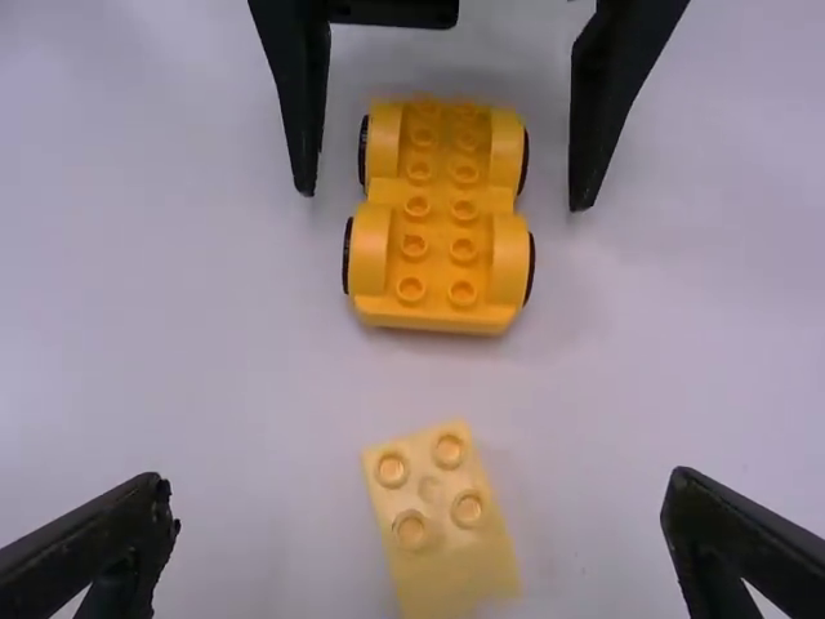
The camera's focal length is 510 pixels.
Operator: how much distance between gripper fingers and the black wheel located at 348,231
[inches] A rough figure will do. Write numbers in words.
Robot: four inches
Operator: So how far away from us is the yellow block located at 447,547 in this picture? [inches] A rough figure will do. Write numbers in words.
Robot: five inches
